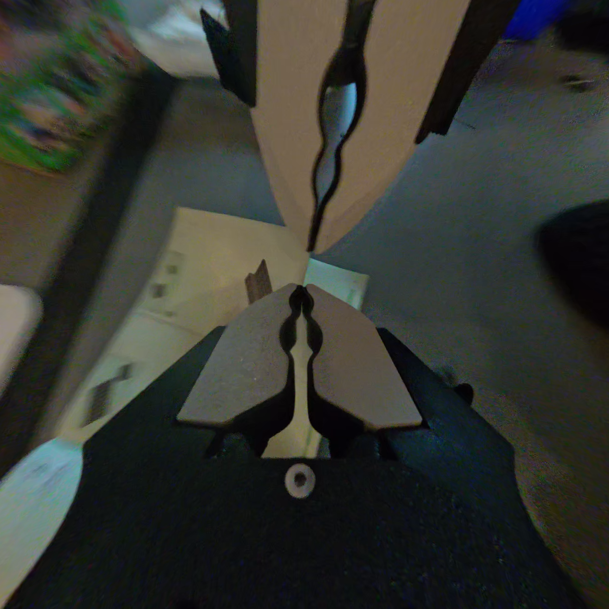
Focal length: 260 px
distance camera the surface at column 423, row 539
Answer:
Roughly 4.2 cm.
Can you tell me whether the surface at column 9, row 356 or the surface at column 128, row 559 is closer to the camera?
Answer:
The surface at column 128, row 559.
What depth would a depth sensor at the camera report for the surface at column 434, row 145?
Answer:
Roughly 29.4 cm.
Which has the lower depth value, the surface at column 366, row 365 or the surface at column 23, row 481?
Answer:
The surface at column 366, row 365.
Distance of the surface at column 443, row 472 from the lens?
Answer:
Roughly 5.4 cm.
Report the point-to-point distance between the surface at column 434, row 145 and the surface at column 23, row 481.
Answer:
Roughly 44.3 cm.
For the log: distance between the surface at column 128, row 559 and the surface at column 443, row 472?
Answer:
Roughly 5.9 cm.
